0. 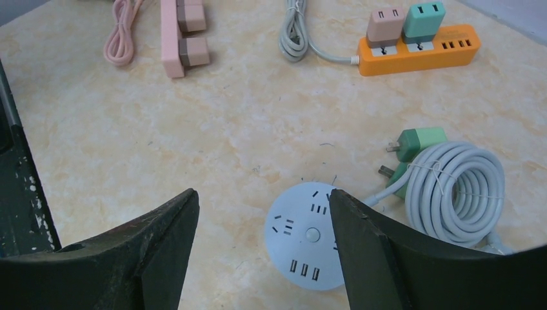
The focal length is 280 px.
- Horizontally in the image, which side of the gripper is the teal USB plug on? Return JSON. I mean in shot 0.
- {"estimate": "right"}
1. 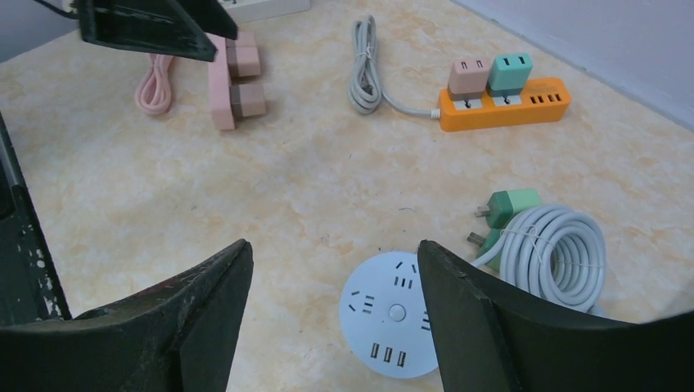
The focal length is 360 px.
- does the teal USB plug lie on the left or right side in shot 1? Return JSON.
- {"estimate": "right"}
